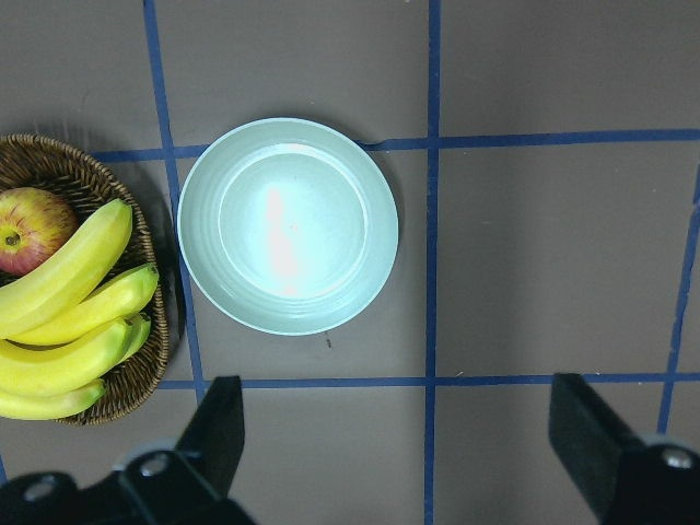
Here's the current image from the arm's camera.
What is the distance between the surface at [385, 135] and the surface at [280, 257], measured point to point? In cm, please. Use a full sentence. The surface at [385, 135] and the surface at [280, 257] sit about 14.8 centimeters from each other.
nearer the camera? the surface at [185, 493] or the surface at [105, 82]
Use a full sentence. Of the surface at [185, 493] and the surface at [105, 82], the shallower in depth is the surface at [185, 493].
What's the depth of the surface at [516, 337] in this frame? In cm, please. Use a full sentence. The camera depth at the surface at [516, 337] is 50.4 centimeters.
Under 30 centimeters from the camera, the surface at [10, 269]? no
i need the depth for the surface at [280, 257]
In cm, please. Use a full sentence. From where the picture was taken, the surface at [280, 257] is about 48.1 centimeters away.
